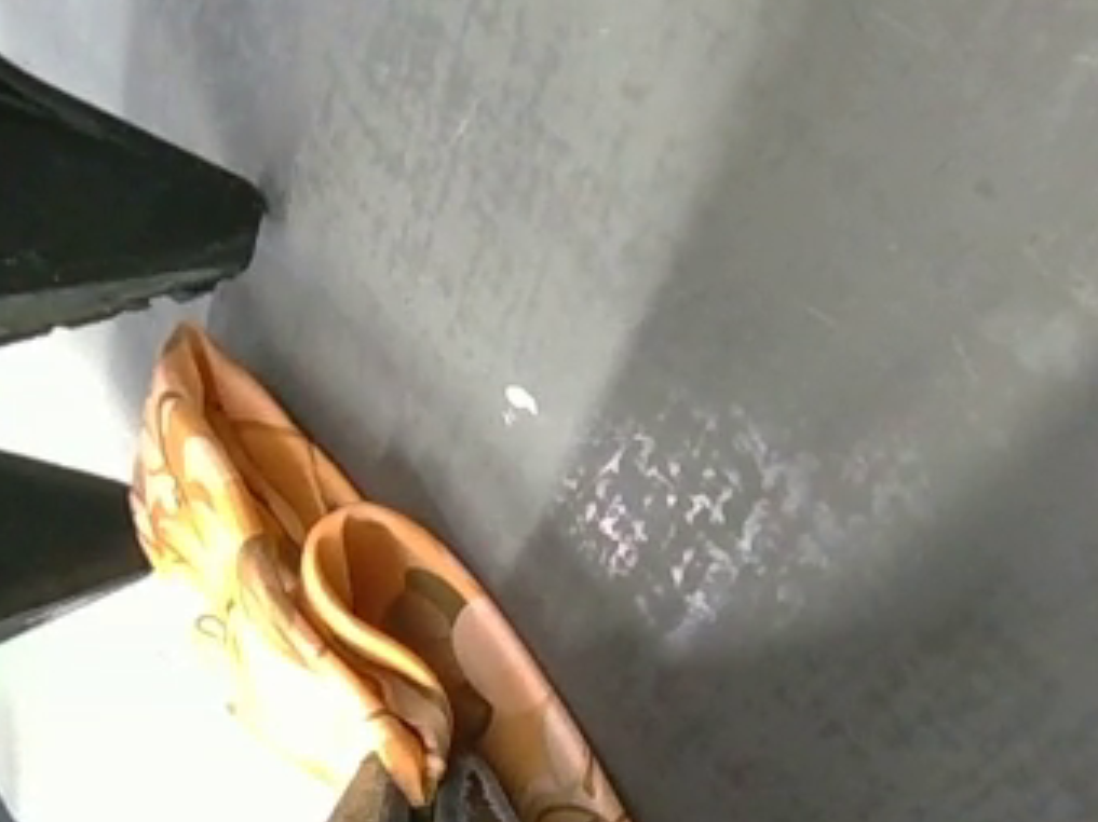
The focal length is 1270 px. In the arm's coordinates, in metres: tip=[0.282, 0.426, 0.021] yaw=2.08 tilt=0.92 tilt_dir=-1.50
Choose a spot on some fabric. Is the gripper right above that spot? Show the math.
Fabric: at (367, 648)
Spot straight below the gripper: (471, 754)
Error right in the picture: about -0.004 m
Error up in the picture: about 0.017 m
Picture right, in the arm's axes = (cos(yaw), sin(yaw)) = (cos(2.08), sin(2.08)) = (-0.487, 0.873)
Picture up, in the arm's axes = (-sin(yaw), cos(yaw)) = (-0.873, -0.487)
Move = error right * picture right + error up * picture up = -0.004 * (-0.487, 0.873) + 0.017 * (-0.873, -0.487) = (-0.013, -0.012) m
Target = tip + move = (0.282, 0.426) + (-0.013, -0.012) = (0.269, 0.414) m
Distance to move = sqrt((-0.013)^2 + (-0.012)^2) = 0.018 m
Lined up (within 0.02 m)? 0.018 < 0.02, so yes
